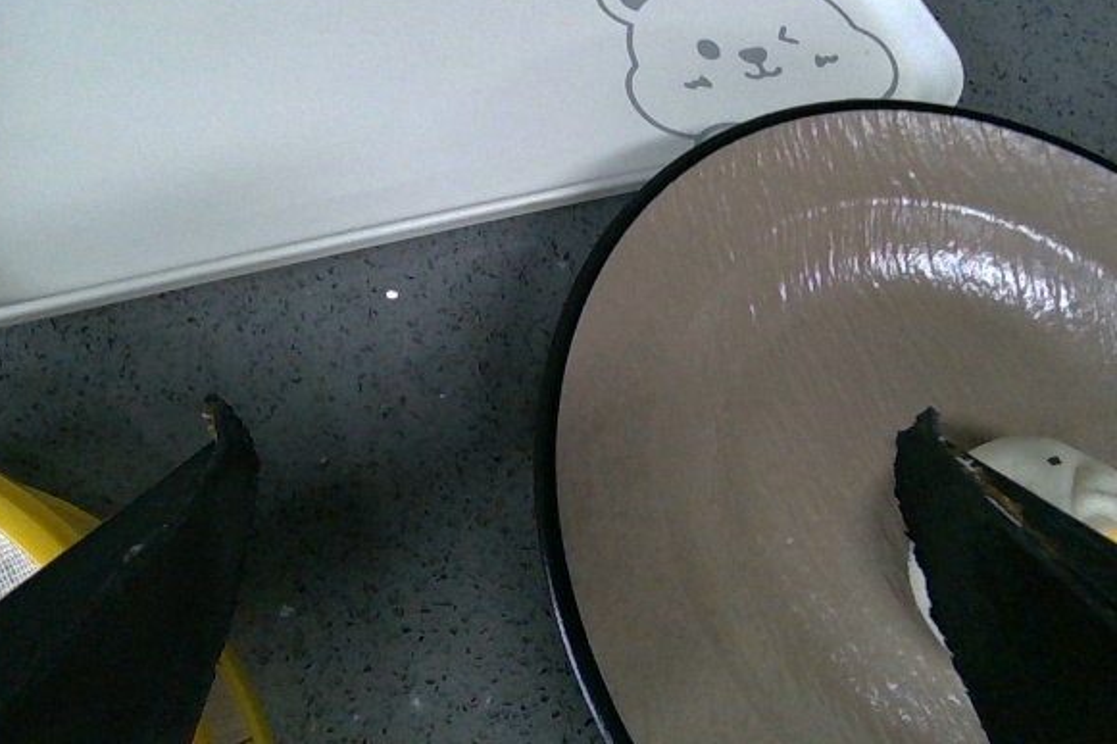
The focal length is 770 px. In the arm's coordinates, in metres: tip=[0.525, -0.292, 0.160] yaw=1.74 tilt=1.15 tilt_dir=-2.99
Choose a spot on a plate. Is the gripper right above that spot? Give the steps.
Plate: at (829, 273)
Spot straight below the gripper: (505, 640)
Offset right in the image ≈ 0.088 m
Offset up in the image ≈ 0.092 m
Image right, in the arm's axes = (cos(yaw), sin(yaw)) = (cos(1.74), sin(1.74)) = (-0.168, 0.986)
Image up, in the arm's axes = (-sin(yaw), cos(yaw)) = (-0.986, -0.168)
Move = offset right × image right + offset up × image up = 0.088 × (-0.168, 0.986) + 0.092 × (-0.986, -0.168) = (-0.105, 0.071) m
Target = tip + move = (0.525, -0.292) + (-0.105, 0.071) = (0.420, -0.221) m
Distance to move = √((-0.105)² + 0.071²) = 0.127 m
Lined up (within 0.02 m)? 0.127 ≥ 0.02, so no
